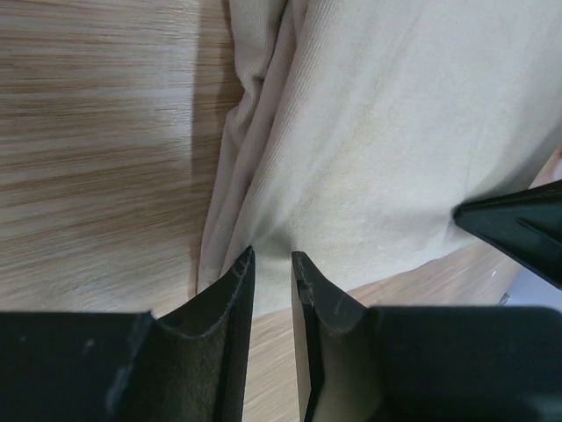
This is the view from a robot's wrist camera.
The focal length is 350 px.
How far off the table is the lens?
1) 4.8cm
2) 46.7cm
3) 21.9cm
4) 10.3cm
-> 4)
